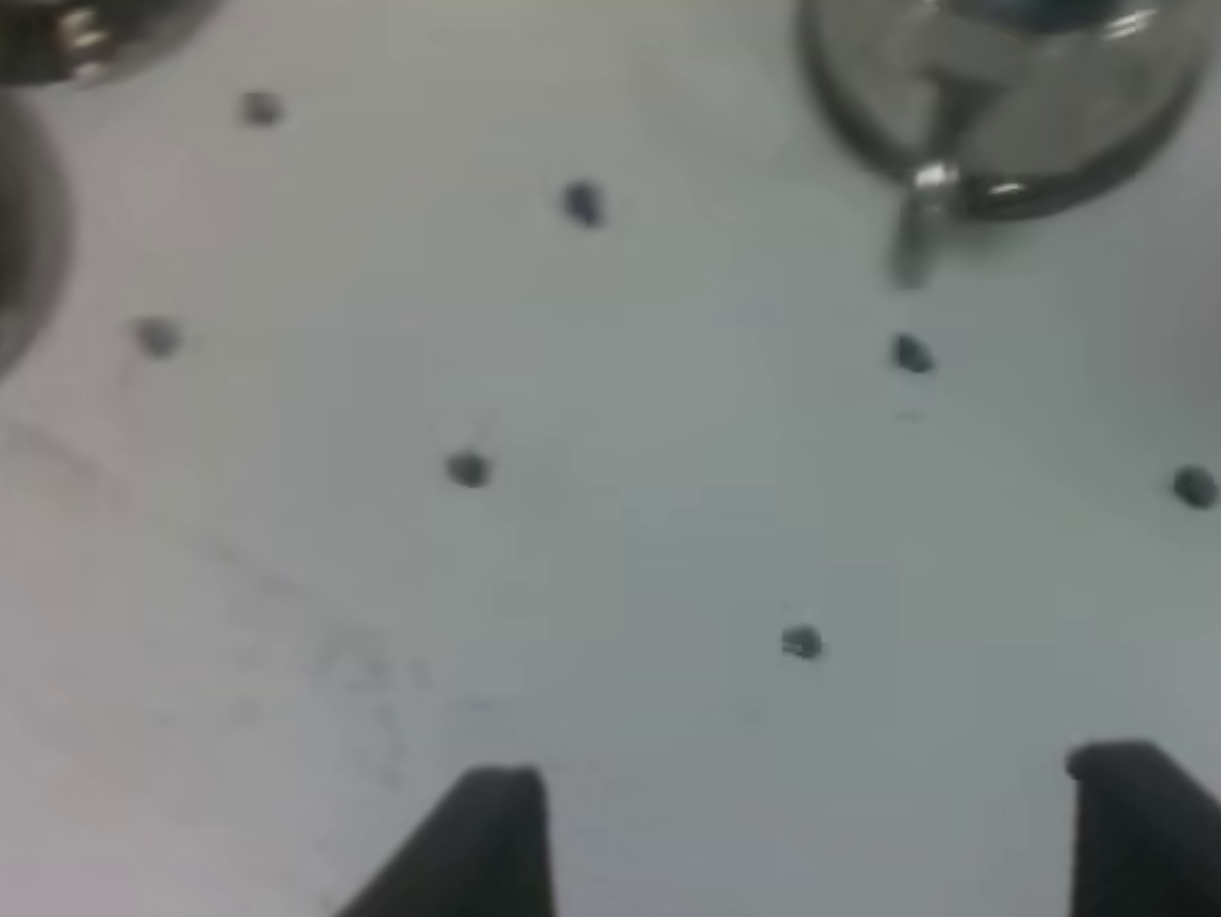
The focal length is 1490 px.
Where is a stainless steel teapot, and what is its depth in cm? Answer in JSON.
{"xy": [1013, 11], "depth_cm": 26.6}
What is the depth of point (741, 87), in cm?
36.4
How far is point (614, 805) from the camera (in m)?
0.345
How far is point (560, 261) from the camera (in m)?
0.361
